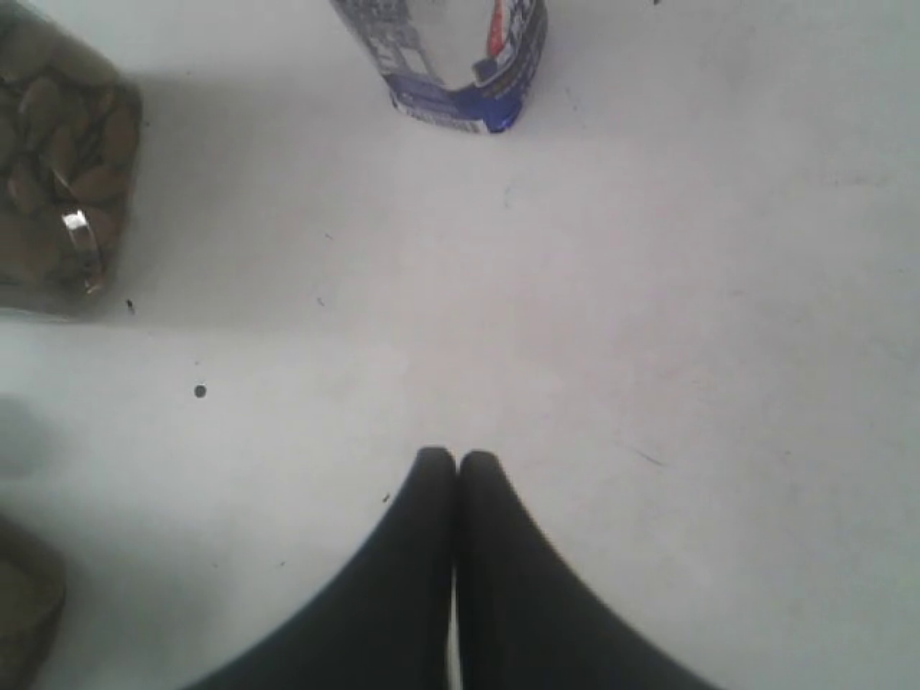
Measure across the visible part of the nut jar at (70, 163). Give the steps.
Physical size ≈ 9.2 cm
Endpoints: (70, 35), (70, 314)
Apparent size = 314 − 35 = 279 px
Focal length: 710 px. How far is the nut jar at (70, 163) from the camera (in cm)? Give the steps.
Depth = focal length × physical size / apparent size = 710 × 9.2 / 279 = 23.4 cm
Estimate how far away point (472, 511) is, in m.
0.10
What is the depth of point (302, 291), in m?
0.24
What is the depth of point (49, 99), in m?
0.22
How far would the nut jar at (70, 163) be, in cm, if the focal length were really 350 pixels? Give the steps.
Depth = focal length × physical size / apparent size = 350 × 9.2 / 279 = 11.5 cm
